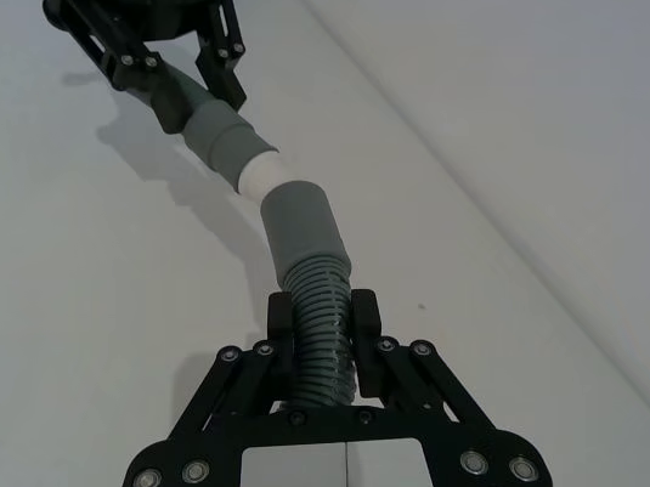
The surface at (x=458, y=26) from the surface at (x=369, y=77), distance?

From the surface at (x=458, y=26) to the surface at (x=369, y=77) it is 11 cm.

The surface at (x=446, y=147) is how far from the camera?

The distance between the camera and the surface at (x=446, y=147) comes out to 53 cm.

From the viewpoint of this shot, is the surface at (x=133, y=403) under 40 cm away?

Yes.

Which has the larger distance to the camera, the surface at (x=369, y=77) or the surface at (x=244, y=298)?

Between the surface at (x=244, y=298) and the surface at (x=369, y=77), the one that lies farther from the camera is the surface at (x=369, y=77).

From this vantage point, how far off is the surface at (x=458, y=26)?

Measured from the camera, the surface at (x=458, y=26) is 50 cm away.

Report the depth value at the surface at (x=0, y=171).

The picture puts the surface at (x=0, y=171) at a depth of 32 cm.

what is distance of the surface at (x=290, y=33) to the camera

Measured from the camera, the surface at (x=290, y=33) is 59 cm away.

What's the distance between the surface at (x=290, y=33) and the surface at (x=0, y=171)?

The segment joining the surface at (x=290, y=33) and the surface at (x=0, y=171) has a length of 38 cm.

